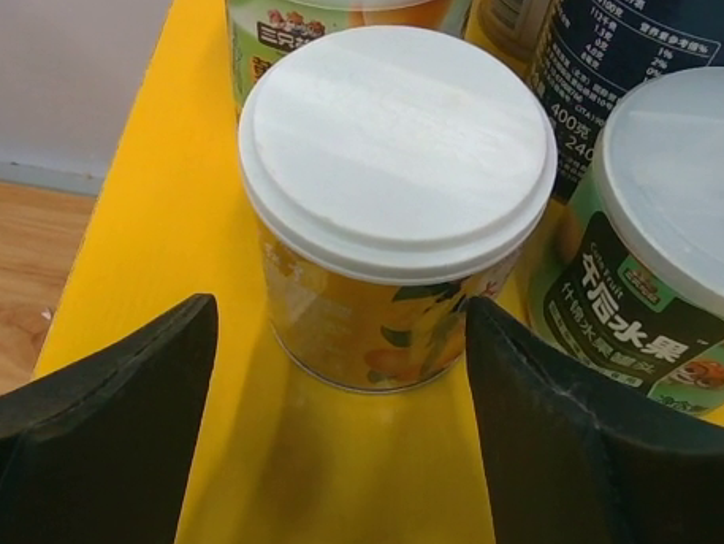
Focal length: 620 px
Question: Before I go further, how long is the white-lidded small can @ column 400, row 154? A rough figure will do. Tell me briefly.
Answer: About 3 inches, I think.

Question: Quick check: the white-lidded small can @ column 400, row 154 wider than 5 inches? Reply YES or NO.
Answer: NO

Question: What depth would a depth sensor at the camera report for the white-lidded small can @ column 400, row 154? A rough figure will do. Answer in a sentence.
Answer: It's roughly 5 inches from the lens.

